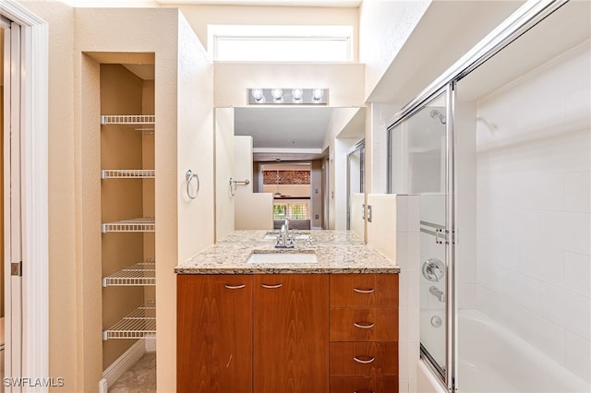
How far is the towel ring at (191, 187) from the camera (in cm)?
172.9
